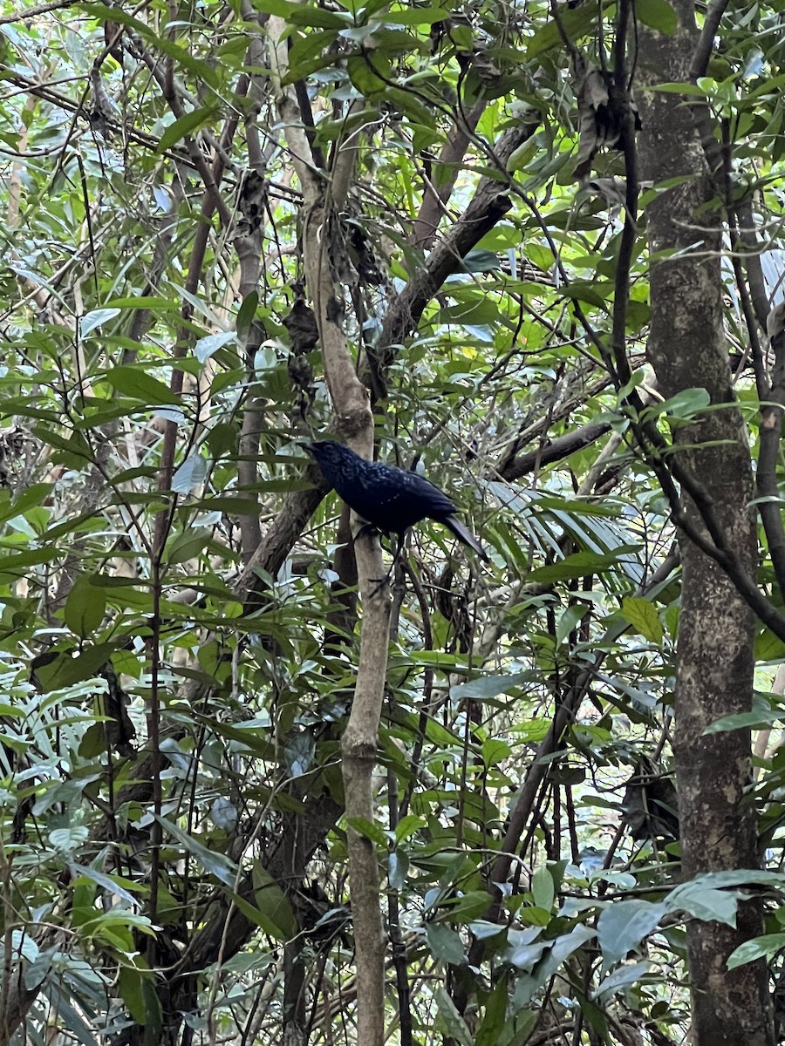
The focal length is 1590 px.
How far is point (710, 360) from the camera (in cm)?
246.7
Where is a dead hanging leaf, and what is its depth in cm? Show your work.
Location: (597, 114)
Endpoints: (587, 178), (596, 68)
Apparent span = sqrt((596 - 587)^2 + (178 - 68)^2) = 110 px
Actual span: about 13.7 cm
Distance = focal length * actual span / apparent span = 1590 * 13.7 / 110 = 198.0 cm
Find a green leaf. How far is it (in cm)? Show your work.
Location: (576, 567)
Endpoints: (529, 579), (627, 550)
Apparent span = sqrt((627 - 529)^2 + (579 - 550)^2) = 102 px
Actual span: about 16.9 cm
Distance = focal length * actual span / apparent span = 1590 * 16.9 / 102 = 263.4 cm
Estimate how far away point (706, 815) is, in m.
2.37
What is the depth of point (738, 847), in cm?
234.7
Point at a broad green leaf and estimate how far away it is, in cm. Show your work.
Location: (140, 386)
Endpoints: (106, 372), (179, 402)
Apparent span = sqrt((179 - 106)^2 + (402 - 372)^2) = 79 px
Actual span: about 12.0 cm
Distance = focal length * actual span / apparent span = 1590 * 12.0 / 79 = 241.5 cm
